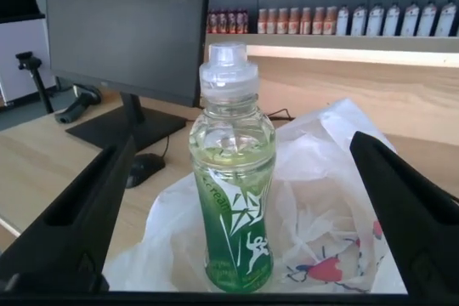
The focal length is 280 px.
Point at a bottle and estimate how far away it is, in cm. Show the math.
Location: (232, 170)
Endpoints: (194, 170), (272, 170)
Size in pixels = 272 - 194 = 78 px
Real size ≈ 5.5 cm
Depth = focal length × real size / size in pixels = 280 × 5.5 / 78 = 19.7 cm
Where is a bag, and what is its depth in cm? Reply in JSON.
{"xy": [327, 212], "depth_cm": 34.0}
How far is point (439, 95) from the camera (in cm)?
45.9
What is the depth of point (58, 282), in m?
0.064
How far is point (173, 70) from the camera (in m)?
0.435
